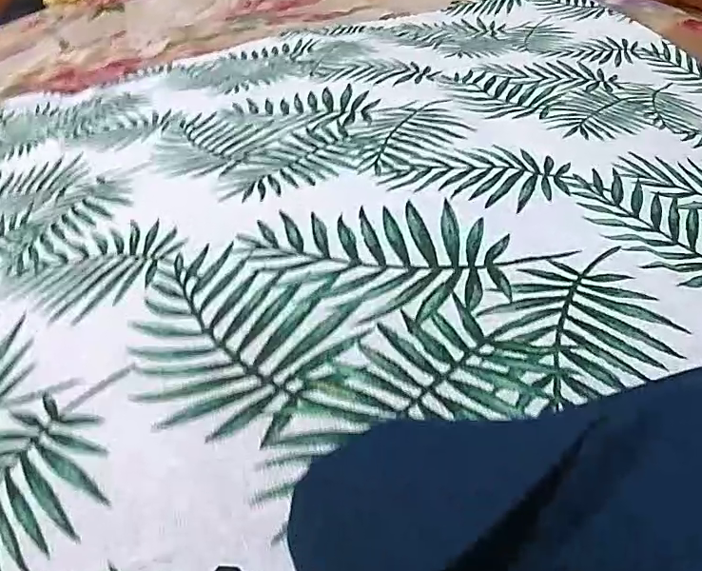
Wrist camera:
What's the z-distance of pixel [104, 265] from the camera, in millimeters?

262 mm

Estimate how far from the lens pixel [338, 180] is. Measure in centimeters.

30.3 cm

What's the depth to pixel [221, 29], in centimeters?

78.3 cm

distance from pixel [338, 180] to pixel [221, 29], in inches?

24.0 in

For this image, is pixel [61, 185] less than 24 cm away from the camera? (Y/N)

N

